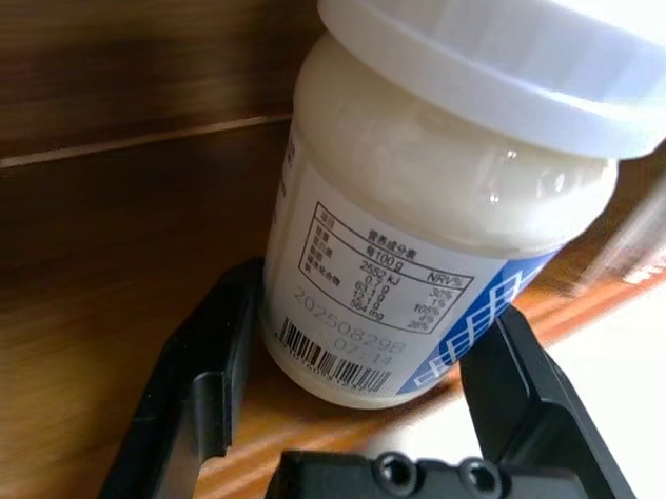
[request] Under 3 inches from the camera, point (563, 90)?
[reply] yes
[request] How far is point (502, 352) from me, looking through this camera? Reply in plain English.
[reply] That's 3.2 inches.
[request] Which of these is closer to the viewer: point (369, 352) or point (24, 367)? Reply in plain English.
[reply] Looks like point (369, 352).
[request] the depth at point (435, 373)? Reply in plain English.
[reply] Close to 3.3 inches.
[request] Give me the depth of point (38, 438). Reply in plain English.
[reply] Point (38, 438) sits about 3.4 inches away.
